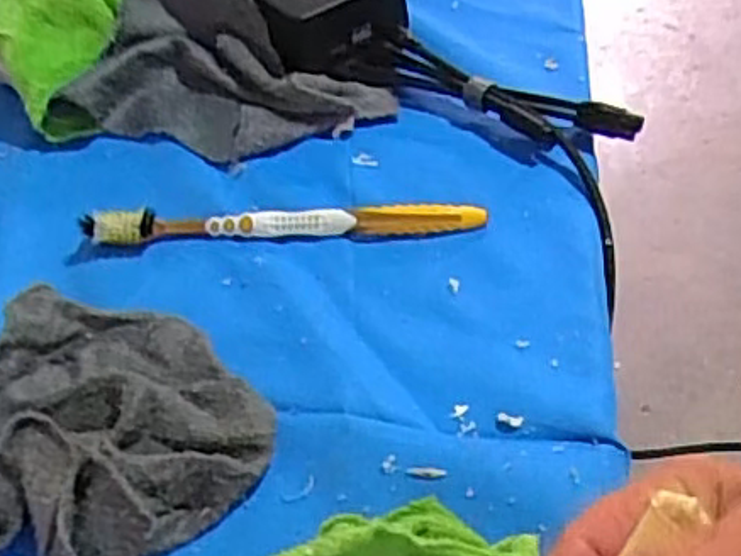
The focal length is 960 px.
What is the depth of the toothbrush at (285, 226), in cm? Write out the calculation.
Opposite edges: (81, 231), (486, 221)
Physical span across the line of sight ≈ 19.3 cm
Span in pixels = sqrt((486 - 81)^2 + (231 - 221)^2) = 405 px
Depth = focal length * physical span / span in pixels = 960 * 19.3 / 405 = 45.7 cm
